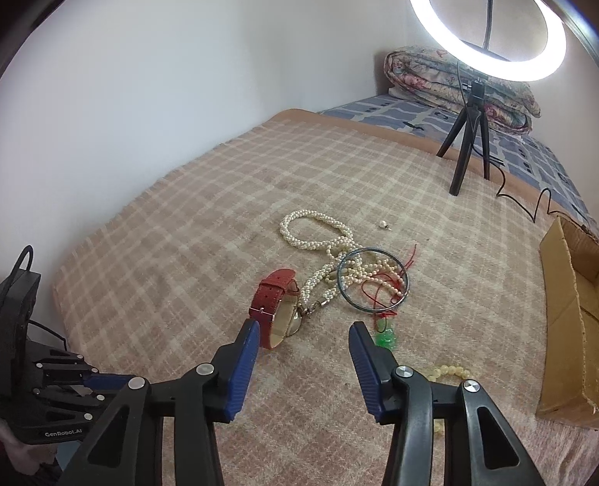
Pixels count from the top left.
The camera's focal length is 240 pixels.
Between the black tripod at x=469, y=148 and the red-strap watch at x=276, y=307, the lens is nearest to the red-strap watch.
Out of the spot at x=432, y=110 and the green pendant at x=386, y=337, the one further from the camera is the spot at x=432, y=110.
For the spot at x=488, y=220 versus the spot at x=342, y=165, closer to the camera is the spot at x=488, y=220.
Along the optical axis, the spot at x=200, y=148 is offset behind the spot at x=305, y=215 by 189 mm.
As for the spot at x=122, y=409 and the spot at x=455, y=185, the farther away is the spot at x=455, y=185.
